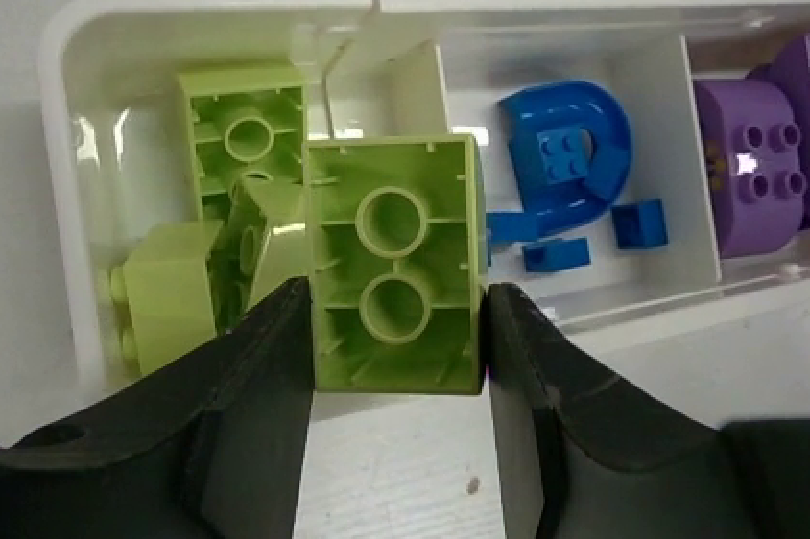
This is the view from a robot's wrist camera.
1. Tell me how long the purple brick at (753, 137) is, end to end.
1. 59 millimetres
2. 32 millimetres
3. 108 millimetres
1.
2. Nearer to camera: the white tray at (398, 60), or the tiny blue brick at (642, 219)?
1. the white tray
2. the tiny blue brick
1.
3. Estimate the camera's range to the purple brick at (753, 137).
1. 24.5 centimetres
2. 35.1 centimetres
1.
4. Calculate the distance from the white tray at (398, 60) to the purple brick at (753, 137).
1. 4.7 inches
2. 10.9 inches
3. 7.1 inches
1.
